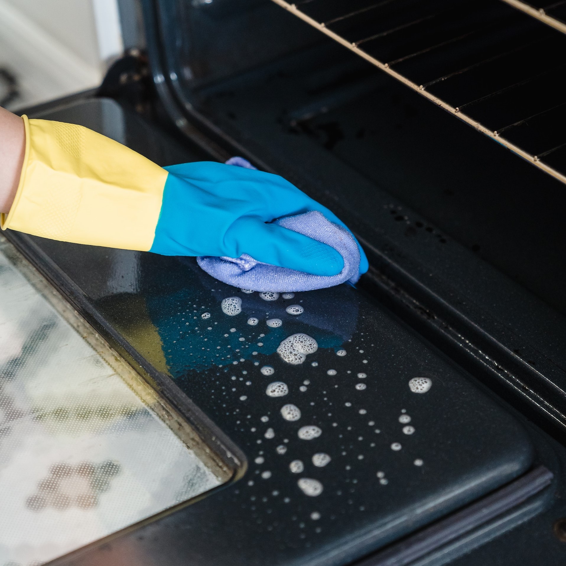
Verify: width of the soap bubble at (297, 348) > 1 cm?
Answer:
Yes.
